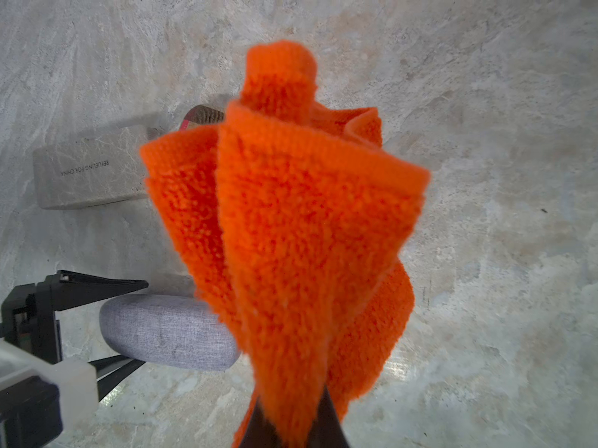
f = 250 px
In this image, the depth of pixel x=387, y=410 is roughly 242 millimetres.
In this image, the depth of pixel x=89, y=269 is roughly 318 millimetres.
In this image, the depth of pixel x=184, y=133 is roughly 73 millimetres.
In this image, the depth of pixel x=403, y=414 is roughly 239 millimetres.
In this image, the depth of pixel x=261, y=90 is roughly 70 millimetres.
In this image, the depth of pixel x=24, y=162 is roughly 338 millimetres.
